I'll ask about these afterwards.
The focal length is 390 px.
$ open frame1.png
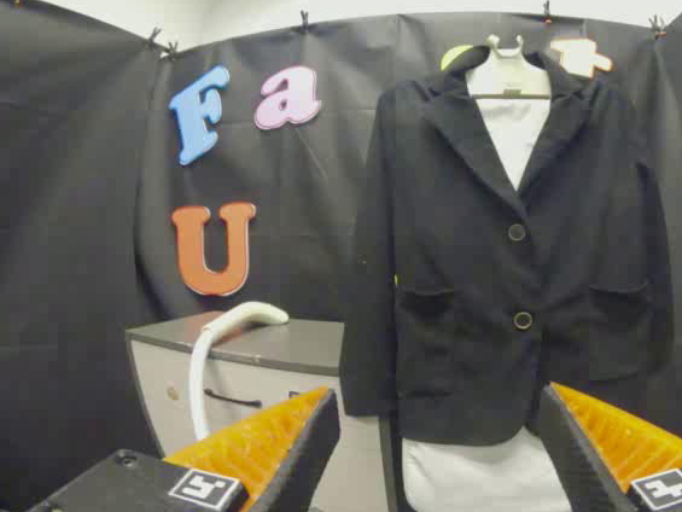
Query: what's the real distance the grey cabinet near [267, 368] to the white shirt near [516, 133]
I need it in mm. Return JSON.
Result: {"value_mm": 549}
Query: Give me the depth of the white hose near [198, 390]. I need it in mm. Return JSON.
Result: {"value_mm": 566}
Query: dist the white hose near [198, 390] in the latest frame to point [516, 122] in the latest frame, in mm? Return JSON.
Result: {"value_mm": 680}
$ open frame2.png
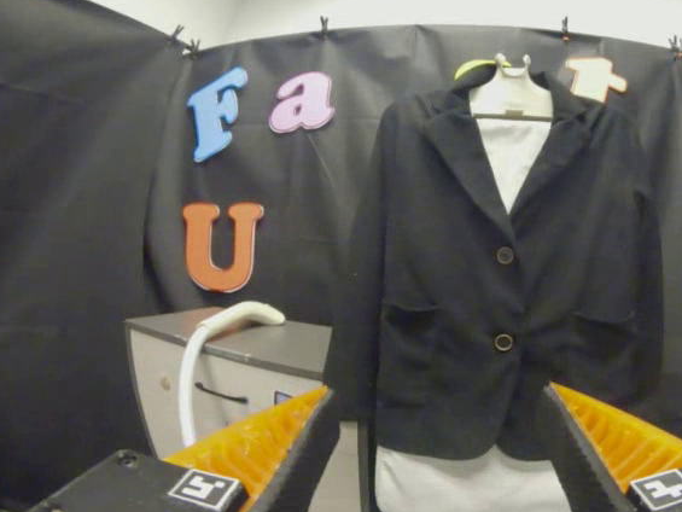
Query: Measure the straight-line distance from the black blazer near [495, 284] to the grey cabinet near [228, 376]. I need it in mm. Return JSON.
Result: {"value_mm": 466}
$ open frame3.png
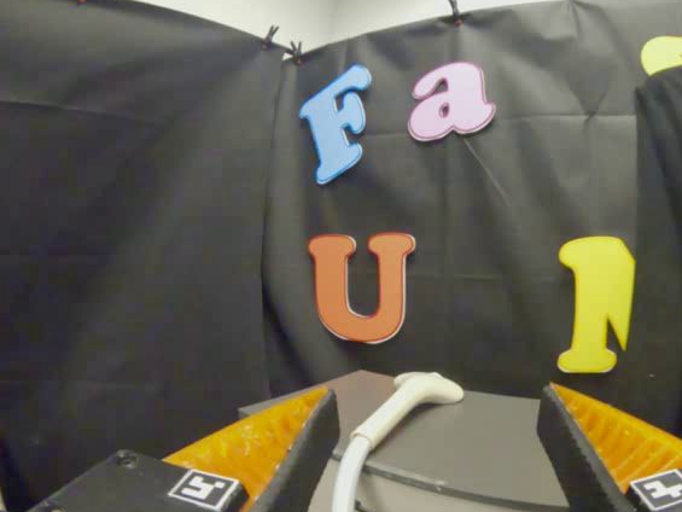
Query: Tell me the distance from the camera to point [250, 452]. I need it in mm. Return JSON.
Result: {"value_mm": 103}
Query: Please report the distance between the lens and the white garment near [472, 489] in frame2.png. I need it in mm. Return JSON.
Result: {"value_mm": 447}
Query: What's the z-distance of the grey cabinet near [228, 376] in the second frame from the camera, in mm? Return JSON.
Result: {"value_mm": 620}
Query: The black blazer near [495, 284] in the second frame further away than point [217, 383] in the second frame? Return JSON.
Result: {"value": false}
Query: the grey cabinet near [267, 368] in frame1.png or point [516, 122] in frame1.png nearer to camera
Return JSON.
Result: {"value": "point [516, 122] in frame1.png"}
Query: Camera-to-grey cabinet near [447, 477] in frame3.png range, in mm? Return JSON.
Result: {"value_mm": 334}
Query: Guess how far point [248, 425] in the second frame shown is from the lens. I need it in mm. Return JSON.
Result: {"value_mm": 119}
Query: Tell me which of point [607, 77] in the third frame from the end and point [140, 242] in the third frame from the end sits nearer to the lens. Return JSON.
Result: {"value": "point [607, 77] in the third frame from the end"}
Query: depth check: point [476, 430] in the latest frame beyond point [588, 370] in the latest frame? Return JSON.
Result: {"value": false}
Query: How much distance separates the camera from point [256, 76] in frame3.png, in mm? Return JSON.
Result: {"value_mm": 1018}
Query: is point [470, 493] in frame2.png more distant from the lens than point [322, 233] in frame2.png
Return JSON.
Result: {"value": false}
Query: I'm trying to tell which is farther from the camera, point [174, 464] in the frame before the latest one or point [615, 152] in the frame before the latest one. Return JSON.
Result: {"value": "point [615, 152] in the frame before the latest one"}
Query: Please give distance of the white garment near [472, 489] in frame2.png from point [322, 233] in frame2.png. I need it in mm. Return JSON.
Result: {"value_mm": 822}
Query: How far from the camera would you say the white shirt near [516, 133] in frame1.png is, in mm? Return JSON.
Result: {"value_mm": 489}
